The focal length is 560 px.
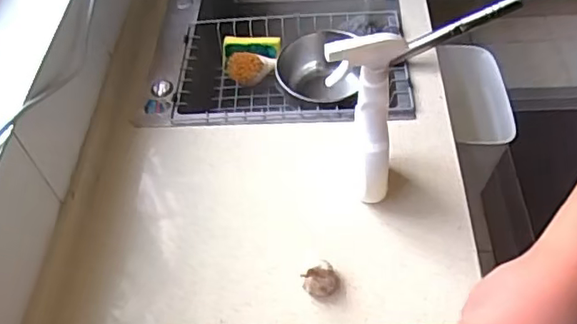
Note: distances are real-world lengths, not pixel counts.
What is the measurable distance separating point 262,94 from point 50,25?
0.375 metres

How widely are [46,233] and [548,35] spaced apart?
1.802 metres

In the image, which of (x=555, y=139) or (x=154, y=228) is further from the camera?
(x=555, y=139)

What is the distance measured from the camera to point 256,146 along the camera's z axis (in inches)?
33.90

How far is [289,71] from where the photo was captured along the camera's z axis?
0.978 metres

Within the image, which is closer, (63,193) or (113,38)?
(63,193)

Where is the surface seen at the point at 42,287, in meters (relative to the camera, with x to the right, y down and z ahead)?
(-0.305, 0.155, 0.693)

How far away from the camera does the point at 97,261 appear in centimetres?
73.9

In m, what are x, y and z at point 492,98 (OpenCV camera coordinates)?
(0.366, -0.115, 1.004)

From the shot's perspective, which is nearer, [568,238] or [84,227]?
[568,238]

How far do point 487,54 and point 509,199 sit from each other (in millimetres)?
578

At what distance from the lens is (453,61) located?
1.050 m

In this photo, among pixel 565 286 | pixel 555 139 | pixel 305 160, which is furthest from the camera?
pixel 555 139

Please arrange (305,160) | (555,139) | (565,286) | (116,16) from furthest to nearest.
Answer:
(555,139) → (116,16) → (305,160) → (565,286)

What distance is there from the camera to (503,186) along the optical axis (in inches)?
59.01

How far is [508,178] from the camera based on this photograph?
149.5 cm

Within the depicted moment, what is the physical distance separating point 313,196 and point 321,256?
0.343 feet

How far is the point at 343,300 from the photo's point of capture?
688 millimetres

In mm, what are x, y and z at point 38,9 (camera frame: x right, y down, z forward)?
(-363, -221, 813)

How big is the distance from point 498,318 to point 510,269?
0.050 metres

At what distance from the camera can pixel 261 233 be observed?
764mm

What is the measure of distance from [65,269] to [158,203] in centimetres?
15.2

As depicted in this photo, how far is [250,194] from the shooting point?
2.641 ft
